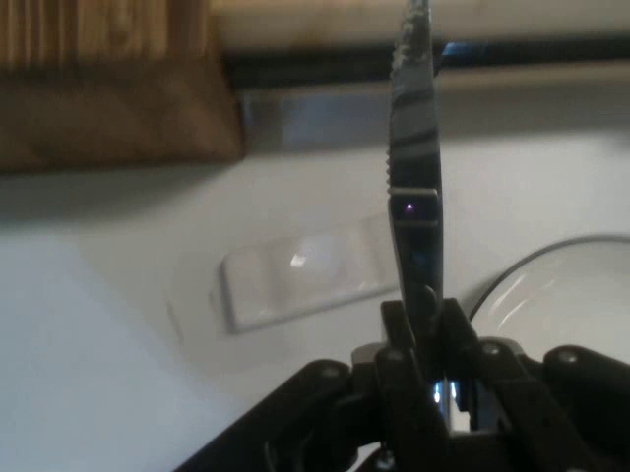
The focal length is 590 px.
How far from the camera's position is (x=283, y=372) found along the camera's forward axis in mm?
328

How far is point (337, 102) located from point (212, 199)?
95mm

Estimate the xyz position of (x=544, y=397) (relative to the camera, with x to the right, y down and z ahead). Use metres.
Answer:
(0.041, 0.029, 0.108)

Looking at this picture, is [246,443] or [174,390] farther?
[174,390]

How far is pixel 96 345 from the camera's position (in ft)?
1.078

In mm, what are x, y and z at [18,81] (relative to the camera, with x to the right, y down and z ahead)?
(-113, -59, 228)

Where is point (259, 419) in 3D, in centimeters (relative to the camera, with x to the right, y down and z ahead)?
(-1.1, 3.5, 11.4)

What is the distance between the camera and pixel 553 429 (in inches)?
3.89

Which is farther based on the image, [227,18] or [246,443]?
[227,18]

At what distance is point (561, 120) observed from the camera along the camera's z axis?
36.2 centimetres

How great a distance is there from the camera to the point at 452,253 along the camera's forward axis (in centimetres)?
34.5

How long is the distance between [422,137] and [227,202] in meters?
0.206

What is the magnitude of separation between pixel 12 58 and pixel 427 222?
0.537 feet

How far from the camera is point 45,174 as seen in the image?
0.347m

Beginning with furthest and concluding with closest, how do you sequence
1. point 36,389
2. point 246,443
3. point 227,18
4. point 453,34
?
point 36,389
point 453,34
point 227,18
point 246,443

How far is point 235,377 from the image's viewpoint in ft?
1.073

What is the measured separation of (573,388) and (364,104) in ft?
0.848

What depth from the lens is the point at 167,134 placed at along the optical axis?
0.977 feet

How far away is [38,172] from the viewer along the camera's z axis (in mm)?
345

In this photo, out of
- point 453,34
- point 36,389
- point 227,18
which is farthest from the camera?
point 36,389

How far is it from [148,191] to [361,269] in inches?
5.20

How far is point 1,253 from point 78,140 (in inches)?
3.64

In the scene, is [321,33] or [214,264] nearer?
[321,33]
